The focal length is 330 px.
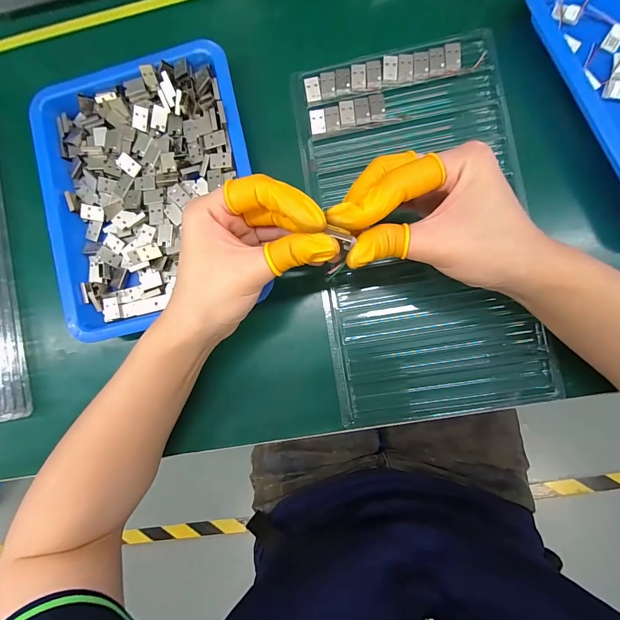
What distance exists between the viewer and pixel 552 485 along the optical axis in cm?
93.8

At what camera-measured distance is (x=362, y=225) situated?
0.179m

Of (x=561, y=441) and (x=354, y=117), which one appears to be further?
(x=561, y=441)

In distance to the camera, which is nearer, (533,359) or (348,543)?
(533,359)

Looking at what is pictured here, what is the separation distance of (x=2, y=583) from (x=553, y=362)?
1.352 feet

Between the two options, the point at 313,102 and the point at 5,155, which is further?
the point at 5,155

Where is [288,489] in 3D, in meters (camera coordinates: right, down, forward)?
(-0.027, 0.226, 0.421)

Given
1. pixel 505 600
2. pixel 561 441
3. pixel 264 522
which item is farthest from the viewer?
pixel 561 441

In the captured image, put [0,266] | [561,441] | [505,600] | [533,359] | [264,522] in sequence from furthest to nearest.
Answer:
[561,441]
[264,522]
[0,266]
[533,359]
[505,600]

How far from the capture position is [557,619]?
189mm

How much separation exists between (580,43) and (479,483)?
429mm

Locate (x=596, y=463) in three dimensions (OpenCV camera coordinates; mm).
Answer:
(749, 401, 874)

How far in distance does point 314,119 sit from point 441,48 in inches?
4.44

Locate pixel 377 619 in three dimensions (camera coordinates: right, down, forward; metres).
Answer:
(0.044, 0.201, 0.218)

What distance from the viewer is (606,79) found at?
251mm

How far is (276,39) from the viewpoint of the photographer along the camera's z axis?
30.7 cm

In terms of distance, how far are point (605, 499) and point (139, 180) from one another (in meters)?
0.984

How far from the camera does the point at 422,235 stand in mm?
184

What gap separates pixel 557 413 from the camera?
938 millimetres

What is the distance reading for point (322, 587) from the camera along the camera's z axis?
9.75 inches

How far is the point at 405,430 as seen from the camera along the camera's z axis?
454 mm

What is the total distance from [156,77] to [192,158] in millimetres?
71

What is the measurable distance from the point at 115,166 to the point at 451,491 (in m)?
0.469
